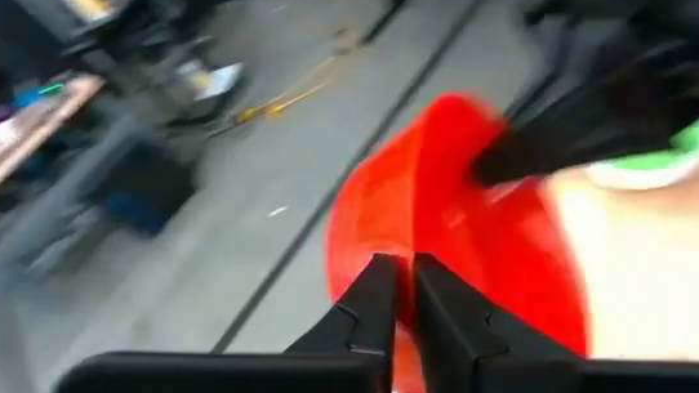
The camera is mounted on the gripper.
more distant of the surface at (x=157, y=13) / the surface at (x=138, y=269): The surface at (x=157, y=13)
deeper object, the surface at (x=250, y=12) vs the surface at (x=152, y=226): The surface at (x=250, y=12)
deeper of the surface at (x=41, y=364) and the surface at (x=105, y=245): The surface at (x=105, y=245)
